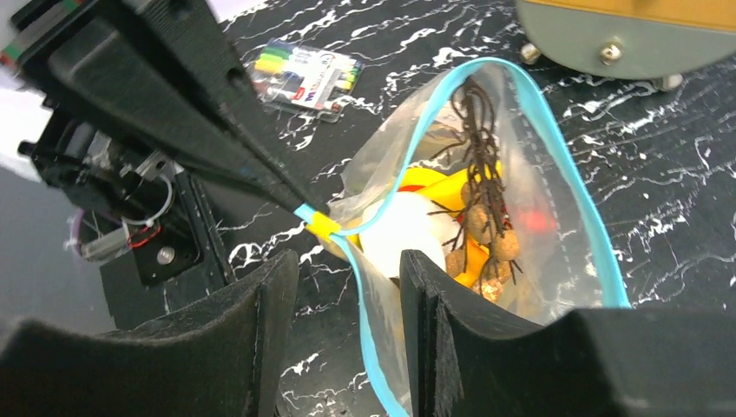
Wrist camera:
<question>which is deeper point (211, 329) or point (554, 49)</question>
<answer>point (554, 49)</answer>
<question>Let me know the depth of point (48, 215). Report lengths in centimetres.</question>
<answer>45.7</answer>
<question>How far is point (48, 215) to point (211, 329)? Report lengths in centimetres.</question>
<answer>53.3</answer>
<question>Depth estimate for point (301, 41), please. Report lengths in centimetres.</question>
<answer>53.2</answer>
